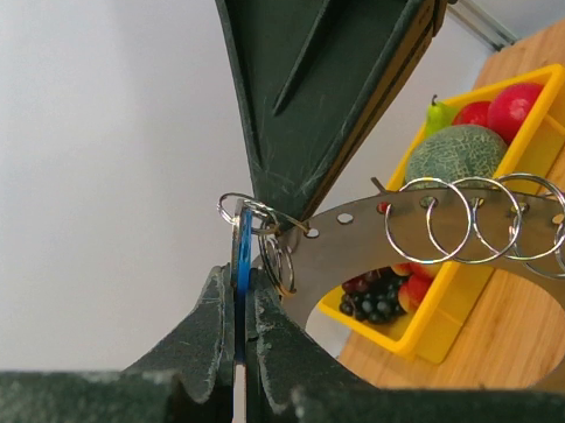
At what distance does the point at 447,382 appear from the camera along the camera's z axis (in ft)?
1.751

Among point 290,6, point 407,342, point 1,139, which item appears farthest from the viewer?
point 1,139

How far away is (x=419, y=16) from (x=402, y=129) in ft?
2.429

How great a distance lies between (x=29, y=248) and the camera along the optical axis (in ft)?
2.127

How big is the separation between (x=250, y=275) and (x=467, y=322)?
48.8cm

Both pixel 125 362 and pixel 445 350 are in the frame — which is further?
pixel 125 362

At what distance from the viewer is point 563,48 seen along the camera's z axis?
2.344 feet

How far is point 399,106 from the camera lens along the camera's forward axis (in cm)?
85.6

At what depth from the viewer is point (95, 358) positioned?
0.659 metres

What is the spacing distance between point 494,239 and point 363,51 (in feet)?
0.214

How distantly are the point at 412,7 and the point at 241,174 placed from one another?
0.627 metres

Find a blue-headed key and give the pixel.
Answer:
(242,248)

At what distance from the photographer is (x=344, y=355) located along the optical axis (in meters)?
0.732

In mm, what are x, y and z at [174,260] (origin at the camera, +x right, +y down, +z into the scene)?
(-154, 70, 707)

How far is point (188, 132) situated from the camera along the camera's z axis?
0.732 meters

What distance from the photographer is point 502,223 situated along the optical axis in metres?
0.147

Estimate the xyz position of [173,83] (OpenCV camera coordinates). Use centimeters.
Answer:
(-16.0, -18.7, 73.1)

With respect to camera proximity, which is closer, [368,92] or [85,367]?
[368,92]
